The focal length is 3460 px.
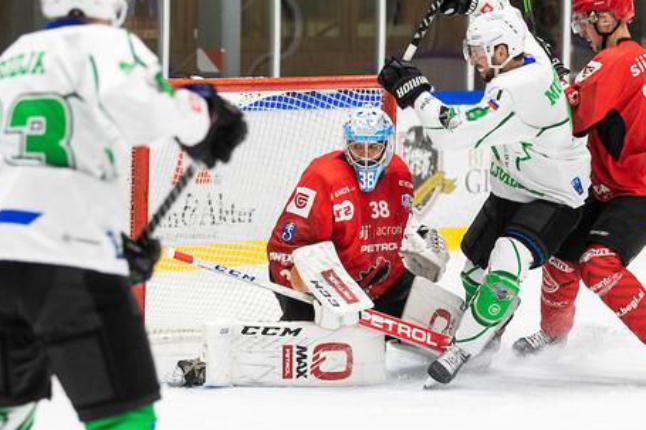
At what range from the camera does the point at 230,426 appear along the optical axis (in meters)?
9.18

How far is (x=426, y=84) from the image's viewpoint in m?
9.98

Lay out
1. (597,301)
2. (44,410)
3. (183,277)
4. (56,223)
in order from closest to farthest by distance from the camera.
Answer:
(56,223) → (44,410) → (183,277) → (597,301)

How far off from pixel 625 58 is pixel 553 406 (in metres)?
1.23

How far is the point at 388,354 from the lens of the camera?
1157 cm

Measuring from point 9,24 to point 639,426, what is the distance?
9475 millimetres

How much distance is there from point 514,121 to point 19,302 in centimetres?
453

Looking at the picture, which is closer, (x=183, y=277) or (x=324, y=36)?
(x=183, y=277)

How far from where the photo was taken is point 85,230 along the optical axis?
5.69 metres

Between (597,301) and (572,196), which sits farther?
(597,301)

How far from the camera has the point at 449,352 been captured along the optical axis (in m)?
10.3

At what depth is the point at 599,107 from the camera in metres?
10.4

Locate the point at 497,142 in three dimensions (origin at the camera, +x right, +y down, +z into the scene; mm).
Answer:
(511, -212, 10151)

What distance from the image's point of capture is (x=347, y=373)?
10.4 meters

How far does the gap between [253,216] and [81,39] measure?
20.7 ft

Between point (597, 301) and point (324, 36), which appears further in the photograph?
point (324, 36)

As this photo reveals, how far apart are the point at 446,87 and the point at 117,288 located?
15.4m

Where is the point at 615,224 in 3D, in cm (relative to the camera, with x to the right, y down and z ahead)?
(89, 3, 1056)

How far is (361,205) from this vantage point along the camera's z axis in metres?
10.6

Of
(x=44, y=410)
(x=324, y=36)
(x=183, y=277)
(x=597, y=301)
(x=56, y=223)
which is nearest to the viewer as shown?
(x=56, y=223)

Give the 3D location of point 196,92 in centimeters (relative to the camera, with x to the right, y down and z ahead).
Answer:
(-22, -21, 595)

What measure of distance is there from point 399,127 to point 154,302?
4912 mm

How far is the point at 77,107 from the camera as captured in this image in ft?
18.6
